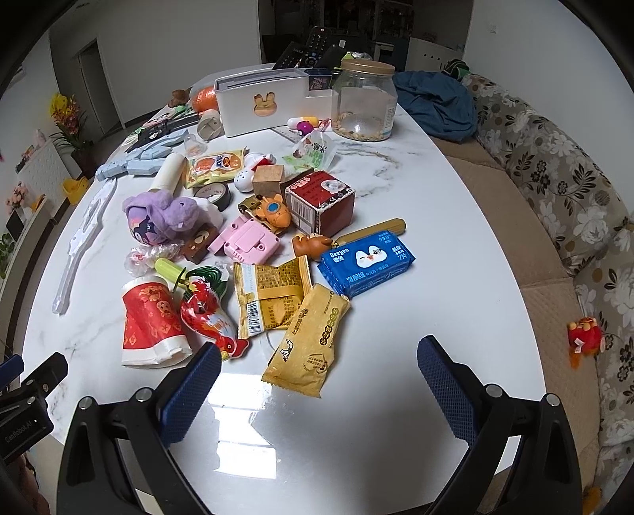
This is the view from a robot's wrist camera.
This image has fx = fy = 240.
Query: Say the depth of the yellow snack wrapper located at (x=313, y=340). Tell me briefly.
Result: The yellow snack wrapper located at (x=313, y=340) is at a depth of 6.8 in.
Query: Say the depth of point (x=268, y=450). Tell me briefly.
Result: Point (x=268, y=450) is at a depth of 6.0 in.
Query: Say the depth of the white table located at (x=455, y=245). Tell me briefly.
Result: The white table located at (x=455, y=245) is at a depth of 10.2 in.
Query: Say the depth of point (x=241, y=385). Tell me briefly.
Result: Point (x=241, y=385) is at a depth of 7.1 in.
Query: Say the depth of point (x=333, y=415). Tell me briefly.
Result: Point (x=333, y=415) is at a depth of 6.6 in.
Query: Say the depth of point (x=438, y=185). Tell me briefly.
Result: Point (x=438, y=185) is at a depth of 12.6 in.
